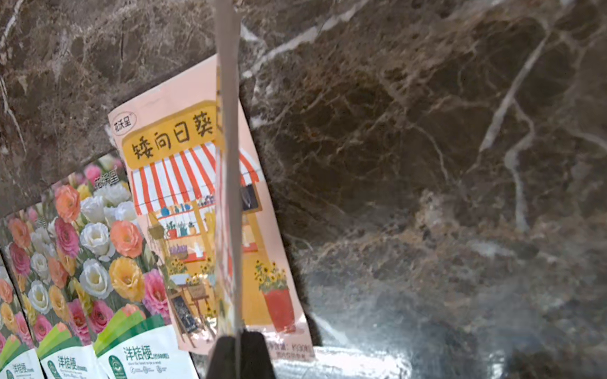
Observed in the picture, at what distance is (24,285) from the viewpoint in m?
0.339

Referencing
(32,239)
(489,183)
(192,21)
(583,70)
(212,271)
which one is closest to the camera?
(583,70)

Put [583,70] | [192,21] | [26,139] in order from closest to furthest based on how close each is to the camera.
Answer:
[583,70], [192,21], [26,139]

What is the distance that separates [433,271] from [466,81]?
82 mm

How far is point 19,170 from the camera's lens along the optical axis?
0.302 m

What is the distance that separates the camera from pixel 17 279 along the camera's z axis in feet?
1.121

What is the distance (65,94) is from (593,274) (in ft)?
1.071

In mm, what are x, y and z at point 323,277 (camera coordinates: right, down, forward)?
(8, 44, 206)

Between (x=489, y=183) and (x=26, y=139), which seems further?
(x=26, y=139)

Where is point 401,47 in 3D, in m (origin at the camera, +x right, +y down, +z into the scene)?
(0.042, -0.059, 0.161)

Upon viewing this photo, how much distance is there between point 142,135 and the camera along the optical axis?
225 millimetres

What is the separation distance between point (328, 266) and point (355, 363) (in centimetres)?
5.2

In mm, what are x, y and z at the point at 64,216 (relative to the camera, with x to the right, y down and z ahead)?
(-204, 23, 276)

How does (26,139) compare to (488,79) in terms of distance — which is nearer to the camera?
(488,79)

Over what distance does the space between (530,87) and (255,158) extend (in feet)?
0.407

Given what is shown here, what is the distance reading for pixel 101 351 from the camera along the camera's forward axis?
30.4cm

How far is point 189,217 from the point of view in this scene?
0.230m

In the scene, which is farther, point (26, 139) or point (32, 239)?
point (32, 239)

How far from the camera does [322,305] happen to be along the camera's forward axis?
212 millimetres

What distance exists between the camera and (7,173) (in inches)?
12.25

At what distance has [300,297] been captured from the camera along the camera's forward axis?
21.6 centimetres

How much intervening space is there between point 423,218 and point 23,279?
390 mm

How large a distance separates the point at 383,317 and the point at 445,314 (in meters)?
0.029
